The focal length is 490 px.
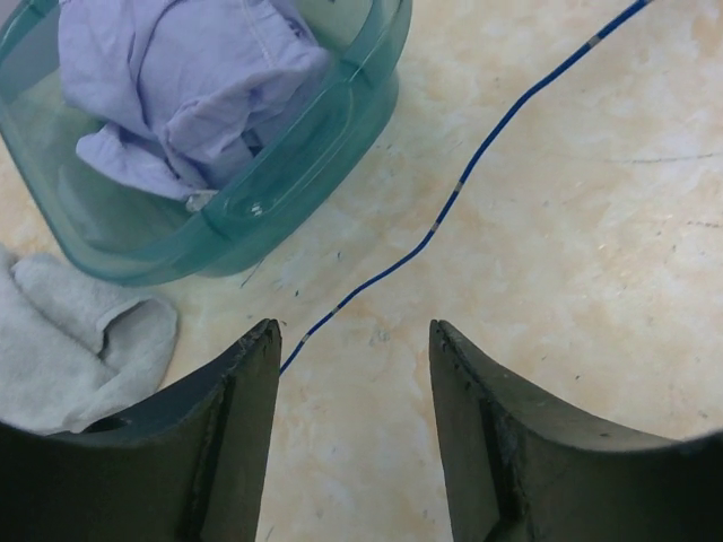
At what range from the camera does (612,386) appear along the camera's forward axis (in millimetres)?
216

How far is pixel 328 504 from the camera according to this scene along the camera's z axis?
0.25 metres

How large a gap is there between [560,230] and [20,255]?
44.8cm

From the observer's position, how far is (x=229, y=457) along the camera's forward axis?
0.280 feet

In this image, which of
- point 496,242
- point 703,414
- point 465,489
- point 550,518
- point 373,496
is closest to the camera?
point 550,518

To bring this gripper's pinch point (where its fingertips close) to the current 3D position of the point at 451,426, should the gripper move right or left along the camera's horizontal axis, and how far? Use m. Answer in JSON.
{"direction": "right", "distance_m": 0.022}

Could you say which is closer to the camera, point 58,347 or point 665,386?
point 665,386

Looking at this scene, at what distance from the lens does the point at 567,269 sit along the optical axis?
9.52 inches

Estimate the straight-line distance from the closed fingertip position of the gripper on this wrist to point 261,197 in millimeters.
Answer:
111

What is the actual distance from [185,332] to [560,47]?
29.4 cm

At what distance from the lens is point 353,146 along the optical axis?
11.10 inches

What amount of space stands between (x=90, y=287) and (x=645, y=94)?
1.156 ft

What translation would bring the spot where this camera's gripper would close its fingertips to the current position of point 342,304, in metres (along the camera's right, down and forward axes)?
(-0.009, 0.000, 0.136)

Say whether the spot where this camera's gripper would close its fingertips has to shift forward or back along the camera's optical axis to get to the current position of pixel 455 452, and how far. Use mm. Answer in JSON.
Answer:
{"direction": "back", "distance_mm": 46}

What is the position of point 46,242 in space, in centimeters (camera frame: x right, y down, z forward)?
(-27.8, -2.5, 42.3)

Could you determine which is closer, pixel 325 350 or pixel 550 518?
pixel 550 518

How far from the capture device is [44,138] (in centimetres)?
35.6

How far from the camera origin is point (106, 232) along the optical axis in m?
0.29

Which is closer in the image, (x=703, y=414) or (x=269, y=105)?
(x=703, y=414)

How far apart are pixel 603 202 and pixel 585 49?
10.0cm

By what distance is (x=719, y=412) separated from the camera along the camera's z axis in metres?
0.20

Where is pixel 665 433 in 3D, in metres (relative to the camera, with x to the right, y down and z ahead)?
(0.127, 0.067, 0.203)

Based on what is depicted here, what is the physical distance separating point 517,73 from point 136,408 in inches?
11.24

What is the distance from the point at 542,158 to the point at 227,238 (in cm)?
17.3

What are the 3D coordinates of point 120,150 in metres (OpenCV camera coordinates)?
(-0.176, -0.088, 0.352)

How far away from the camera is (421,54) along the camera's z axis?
328mm

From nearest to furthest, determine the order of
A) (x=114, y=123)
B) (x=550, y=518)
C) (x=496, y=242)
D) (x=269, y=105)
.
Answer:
1. (x=550, y=518)
2. (x=496, y=242)
3. (x=269, y=105)
4. (x=114, y=123)
